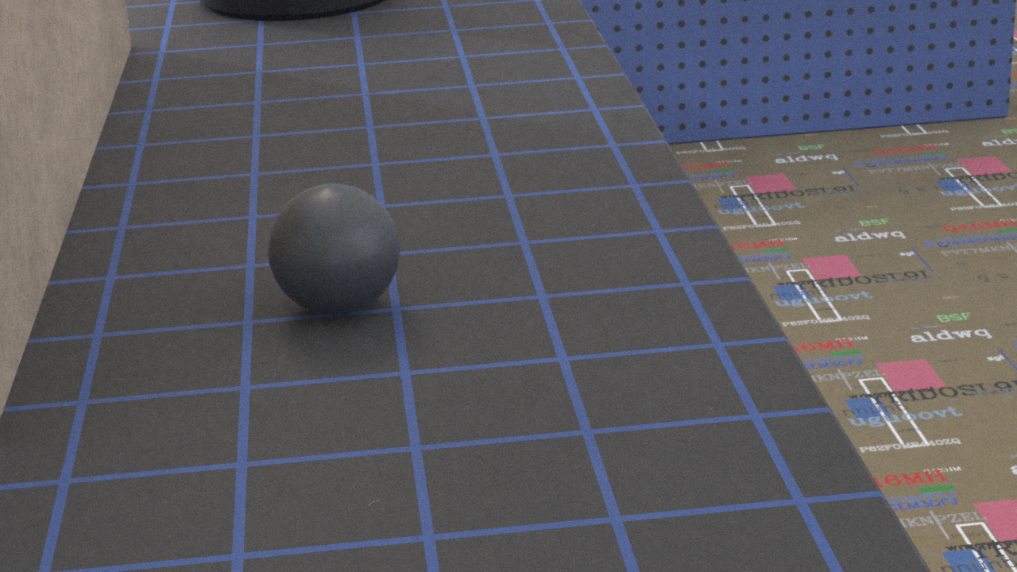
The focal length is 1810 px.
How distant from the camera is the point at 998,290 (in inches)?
81.76

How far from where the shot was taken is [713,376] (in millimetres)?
501

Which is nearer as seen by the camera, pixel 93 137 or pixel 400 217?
pixel 400 217

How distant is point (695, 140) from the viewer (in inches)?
102.11

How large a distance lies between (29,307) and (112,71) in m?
0.245

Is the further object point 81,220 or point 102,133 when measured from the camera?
point 102,133

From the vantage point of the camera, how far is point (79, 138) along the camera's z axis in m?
0.671

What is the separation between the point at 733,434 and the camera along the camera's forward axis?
1.542ft

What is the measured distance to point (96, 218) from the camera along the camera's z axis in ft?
2.094

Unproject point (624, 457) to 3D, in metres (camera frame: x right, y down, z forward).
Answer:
(0.030, 0.044, 0.461)

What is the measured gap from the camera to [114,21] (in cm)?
79.5

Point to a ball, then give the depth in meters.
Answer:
(334,249), 0.527 meters

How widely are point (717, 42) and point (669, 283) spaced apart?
202.1cm

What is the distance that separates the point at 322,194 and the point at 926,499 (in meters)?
1.223

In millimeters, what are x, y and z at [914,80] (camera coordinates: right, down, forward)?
(584, -295, 2596)

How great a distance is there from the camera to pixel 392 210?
24.89 inches

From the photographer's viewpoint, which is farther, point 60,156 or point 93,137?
point 93,137
